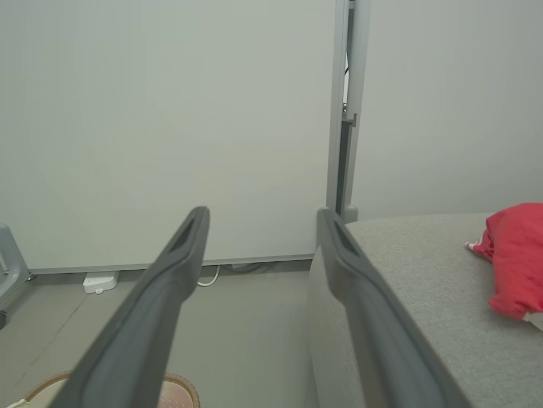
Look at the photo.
Input: What distance separates pixel 279,339 from the camera? Use centimeters. Answer in JSON.
Output: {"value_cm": 68.9}
Input: Looking at this photo, would you say pixel 408,340 is nearer to the camera than pixel 74,223? Answer in JSON.
Output: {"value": true}
Input: What is the Euclidean distance between pixel 67,236 and pixel 279,339? Use centimeters. Answer in JSON.
Output: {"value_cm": 68.6}
Input: How far from the camera would you say pixel 154,30 is? Use centimeters. Answer in JSON.
Output: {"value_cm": 60.5}
Input: Looking at this photo, would you say pixel 67,236 is nearer to the camera than pixel 293,45? Answer in JSON.
Output: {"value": false}
Input: Where along the depth axis is pixel 72,236, counting from the camera? Use centimeters. Answer in JSON.
Output: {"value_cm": 80.4}
